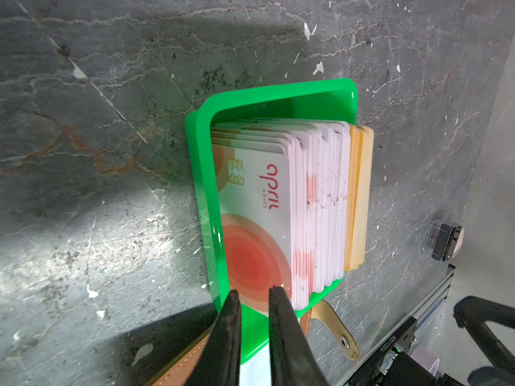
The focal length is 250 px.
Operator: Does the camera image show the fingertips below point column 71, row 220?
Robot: Yes.
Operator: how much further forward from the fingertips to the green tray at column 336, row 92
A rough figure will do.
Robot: That'd be 7 centimetres.
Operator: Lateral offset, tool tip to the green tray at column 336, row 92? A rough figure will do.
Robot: About 4 centimetres to the right.
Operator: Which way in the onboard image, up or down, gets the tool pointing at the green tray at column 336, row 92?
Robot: Up, as the camera sees it.
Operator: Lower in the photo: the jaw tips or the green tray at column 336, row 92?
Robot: In the photo, the jaw tips appear lower than the green tray at column 336, row 92.
